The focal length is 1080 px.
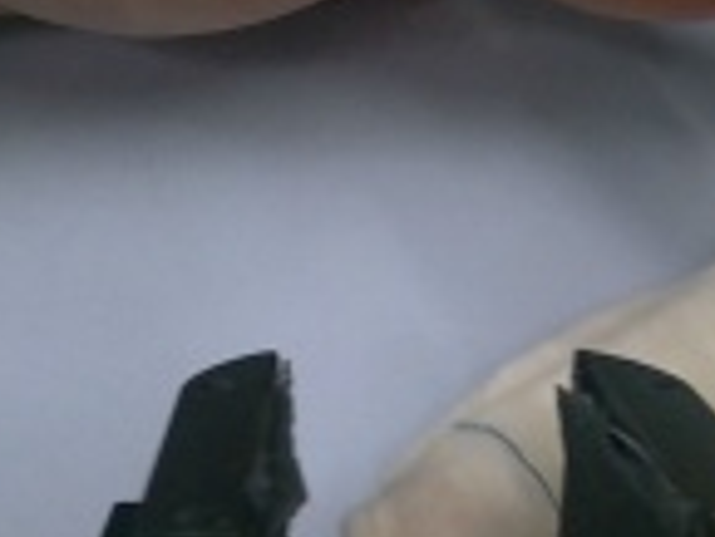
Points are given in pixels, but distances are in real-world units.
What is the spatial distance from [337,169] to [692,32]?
5.7cm

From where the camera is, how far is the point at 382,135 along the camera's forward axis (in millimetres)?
164

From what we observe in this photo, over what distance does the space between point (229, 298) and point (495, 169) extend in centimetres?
4.2

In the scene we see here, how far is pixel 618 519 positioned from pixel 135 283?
0.091 metres

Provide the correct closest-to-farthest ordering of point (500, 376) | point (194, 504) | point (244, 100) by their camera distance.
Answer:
point (194, 504), point (500, 376), point (244, 100)

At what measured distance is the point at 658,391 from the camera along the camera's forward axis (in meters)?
0.093

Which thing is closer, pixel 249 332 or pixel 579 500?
pixel 579 500

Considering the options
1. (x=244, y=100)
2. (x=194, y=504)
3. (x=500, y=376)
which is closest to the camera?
(x=194, y=504)

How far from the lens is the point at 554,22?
0.563ft

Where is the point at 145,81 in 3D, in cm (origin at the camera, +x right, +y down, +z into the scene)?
(-3.5, -3.0, 17.8)

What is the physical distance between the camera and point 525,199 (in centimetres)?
15.3

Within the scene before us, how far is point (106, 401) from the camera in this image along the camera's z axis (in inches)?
5.69

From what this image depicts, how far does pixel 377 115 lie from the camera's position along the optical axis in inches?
6.53

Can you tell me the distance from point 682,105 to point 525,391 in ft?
0.171

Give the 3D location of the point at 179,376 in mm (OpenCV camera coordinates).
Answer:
(-24, 15, 145)

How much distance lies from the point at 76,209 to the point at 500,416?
0.074 meters

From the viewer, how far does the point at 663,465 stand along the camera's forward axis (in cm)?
7.9

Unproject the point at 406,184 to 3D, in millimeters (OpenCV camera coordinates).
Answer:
(7, -12, 158)

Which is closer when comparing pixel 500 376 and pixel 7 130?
pixel 500 376

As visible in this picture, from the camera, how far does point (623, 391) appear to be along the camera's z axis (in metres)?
0.092

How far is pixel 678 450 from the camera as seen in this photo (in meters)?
0.081
